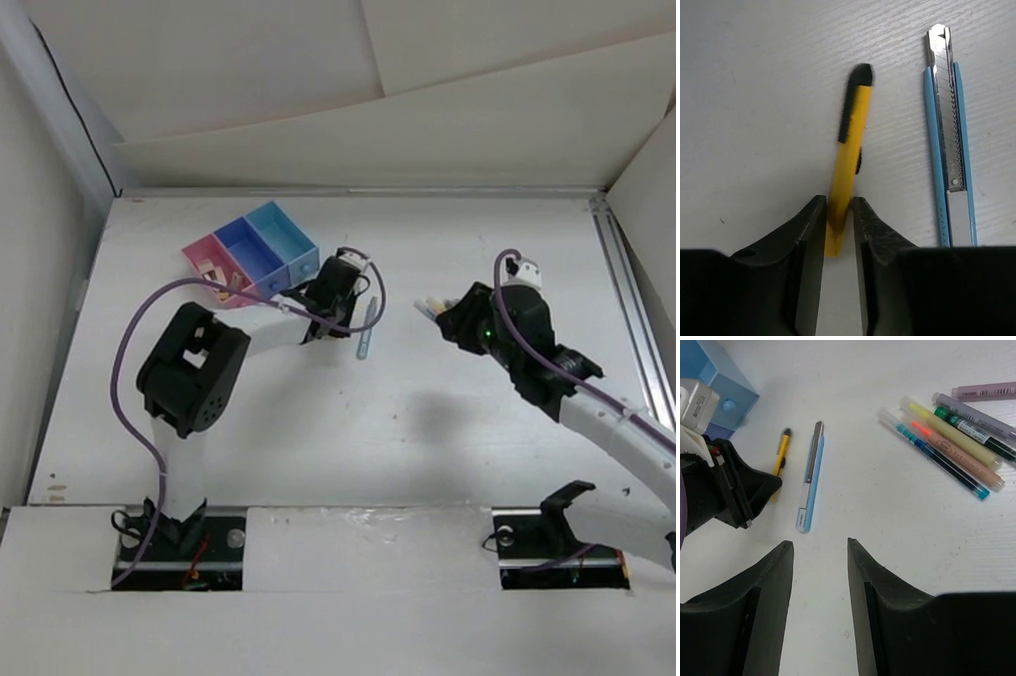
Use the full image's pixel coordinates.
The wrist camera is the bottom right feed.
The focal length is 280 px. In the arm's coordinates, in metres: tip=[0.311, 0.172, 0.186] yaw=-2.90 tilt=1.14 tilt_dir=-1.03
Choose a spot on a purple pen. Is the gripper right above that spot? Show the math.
Purple pen: pixel (1003, 389)
Going straight down, the gripper lands at: (911, 550)
Gap right in the picture ≈ 0.096 m
Gap up in the picture ≈ 0.139 m
Picture right, in the arm's axes = (cos(yaw), sin(yaw)) = (cos(-2.90), sin(-2.90)) = (-0.971, -0.239)
Picture up, in the arm's axes = (-sin(yaw), cos(yaw)) = (0.239, -0.971)
Move = gap right · picture right + gap up · picture up = 0.096 · (-0.971, -0.239) + 0.139 · (0.239, -0.971) = (-0.060, -0.158) m
Target = tip + move = (0.311, 0.172) + (-0.060, -0.158) = (0.251, 0.014) m
Length of the move = √((-0.060)² + (-0.158)²) = 0.169 m
Lined up (within 0.02 m)? 0.169 ≥ 0.02, so no
